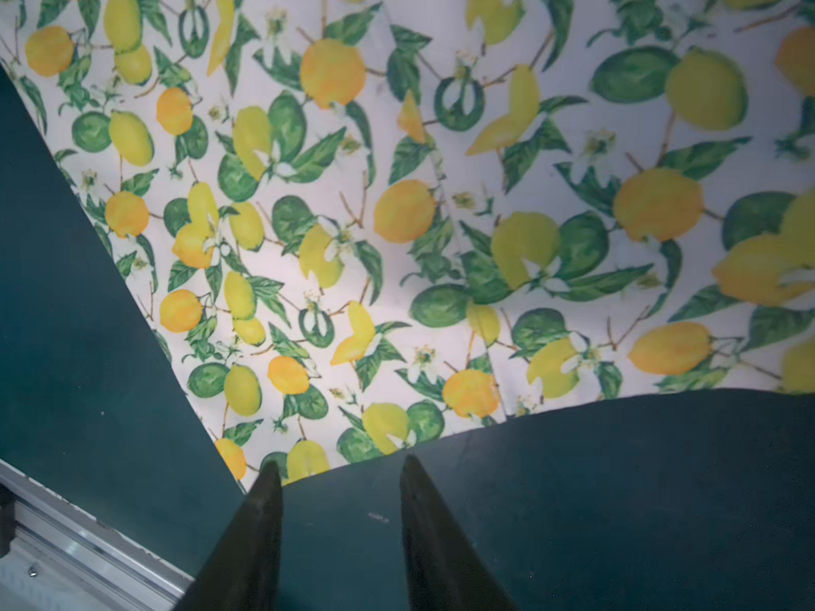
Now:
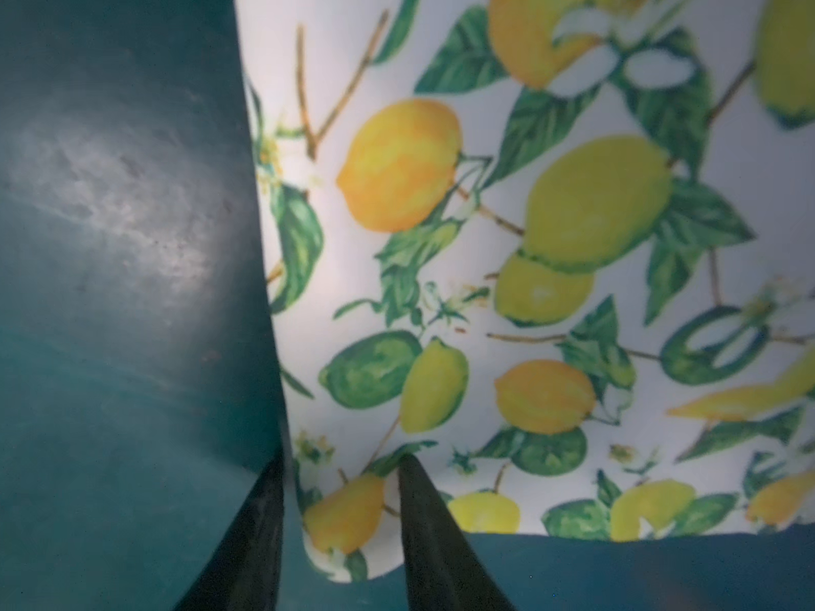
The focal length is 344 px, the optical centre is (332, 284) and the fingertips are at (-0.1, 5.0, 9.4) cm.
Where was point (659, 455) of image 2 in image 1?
[351, 389]
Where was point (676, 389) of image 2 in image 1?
[323, 351]
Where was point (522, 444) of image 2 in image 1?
[297, 402]
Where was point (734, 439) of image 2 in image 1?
[373, 368]
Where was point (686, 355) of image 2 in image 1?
[311, 334]
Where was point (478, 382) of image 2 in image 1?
[262, 377]
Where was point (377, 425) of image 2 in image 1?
[218, 406]
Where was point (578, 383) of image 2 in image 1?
[292, 362]
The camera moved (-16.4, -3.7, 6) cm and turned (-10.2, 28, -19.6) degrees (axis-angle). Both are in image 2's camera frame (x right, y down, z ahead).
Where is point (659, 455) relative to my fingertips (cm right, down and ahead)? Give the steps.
In image 1: (351, 389)
Lens distortion: small
Corrected for the turn = (351, 389) rotated by (10.2, -28, 19.6) degrees = (148, 303)
Disparity in x = 148 - 659 = -511 px
Pixels from centre = 148 - 332 = -184 px
Depth = (focal length * move right - pixels from centre * move ahead) / disparity = (344 * (-16.4) - (-184) * 6) / (-511) = (-5641.6 - (-1104)) / (-511) = -4537.6 / (-511) = 8.9 cm
Right of the camera ~ 8.5 cm
Down from the camera ~ 4.2 cm
Offset = (right, down, depth) - fingertips = (8.5, 4.2, 8.9) - (-0.1, 5.0, 9.4) = (8.6, -0.8, -0.5) cm
Between the fingers? no
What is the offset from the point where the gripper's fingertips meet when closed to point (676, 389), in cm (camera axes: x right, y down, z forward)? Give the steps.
In image 1: (323, 351)
Lens distortion: small
Corrected for the turn = (323, 351) rotated by (10.2, -28, 19.6) degrees = (127, 255)
Disparity in x = 127 - 676 = -549 px
Pixels from centre = 127 - 332 = -205 px
Depth = (focal length * move right - pixels from centre * move ahead) / disparity = (344 * (-16.4) - (-205) * 6) / (-549) = (-5641.6 - (-1230)) / (-549) = -4411.6 / (-549) = 8.0 cm
Right of the camera ~ 8.0 cm
Down from the camera ~ 2.3 cm
Offset = (right, down, depth) - fingertips = (8.0, 2.3, 8.0) - (-0.1, 5.0, 9.4) = (8.1, -2.7, -1.4) cm
Between the fingers? no
